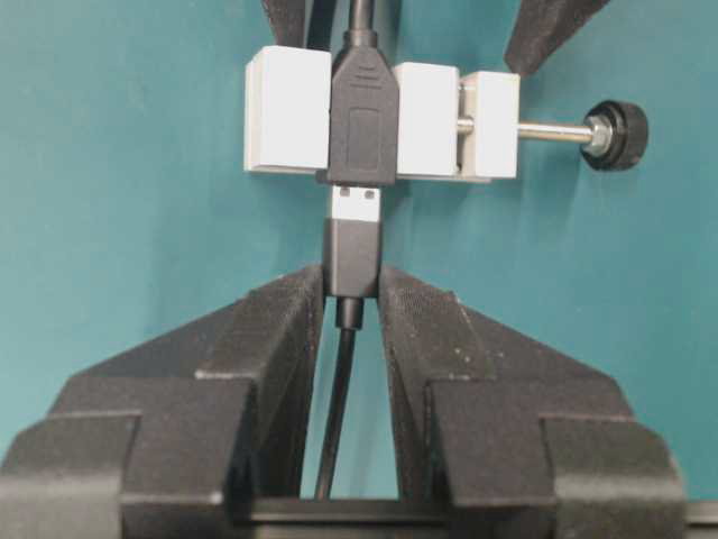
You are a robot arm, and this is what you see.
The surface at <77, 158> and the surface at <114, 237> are 1.5 cm apart.
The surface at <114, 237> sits 12.9 cm from the camera.
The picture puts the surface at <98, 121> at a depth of 12.5 cm.
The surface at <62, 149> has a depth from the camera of 12.3 cm.
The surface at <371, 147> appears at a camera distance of 12.7 cm.
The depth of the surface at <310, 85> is 11.5 cm.
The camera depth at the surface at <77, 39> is 12.2 cm.
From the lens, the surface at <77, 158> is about 12.5 cm away.
